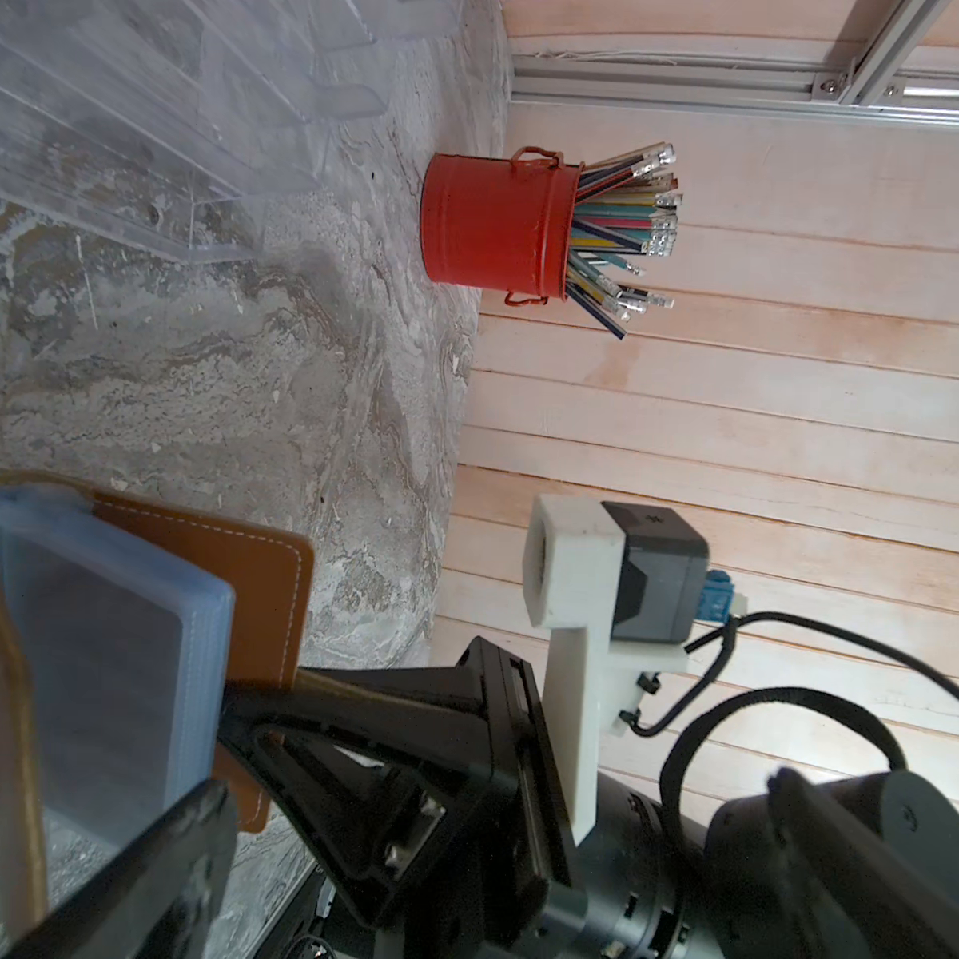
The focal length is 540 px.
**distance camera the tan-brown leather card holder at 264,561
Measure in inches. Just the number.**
5.9

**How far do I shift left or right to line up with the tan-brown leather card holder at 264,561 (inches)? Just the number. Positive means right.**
-2.5

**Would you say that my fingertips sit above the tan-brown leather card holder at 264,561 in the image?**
no

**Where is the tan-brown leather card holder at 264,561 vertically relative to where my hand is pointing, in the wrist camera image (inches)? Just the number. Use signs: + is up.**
0.2

